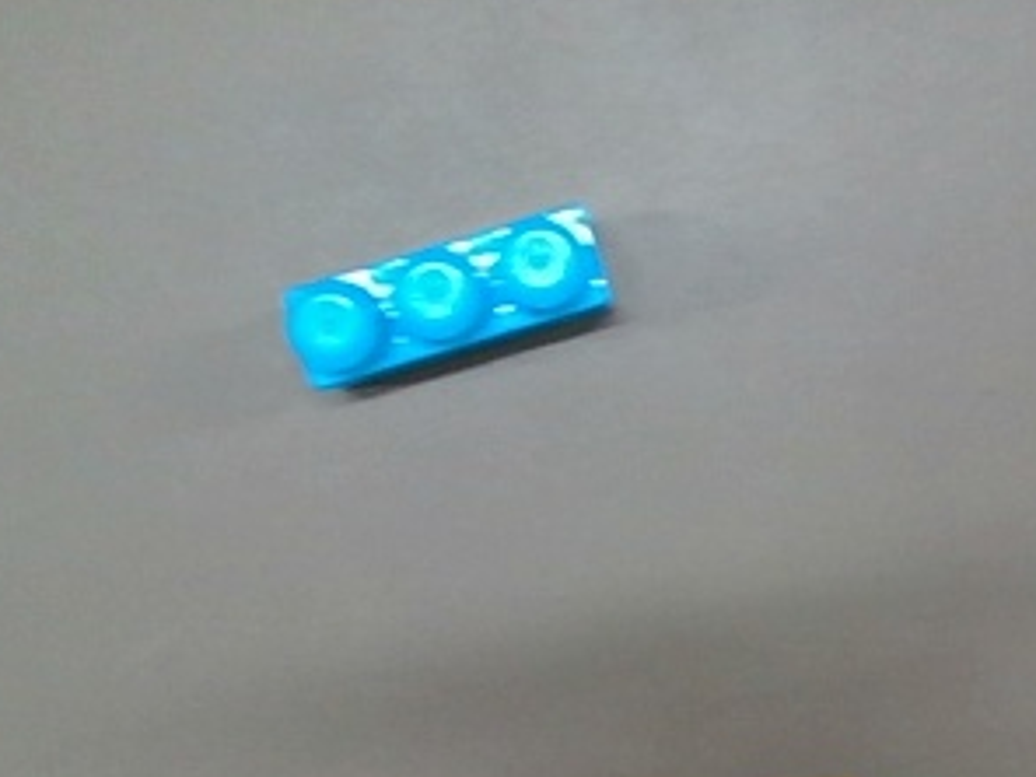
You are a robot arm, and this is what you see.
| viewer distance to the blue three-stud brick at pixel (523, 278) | 39.5 cm |
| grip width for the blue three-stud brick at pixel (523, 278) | 3.1 cm |
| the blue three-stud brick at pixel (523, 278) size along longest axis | 9.3 cm |
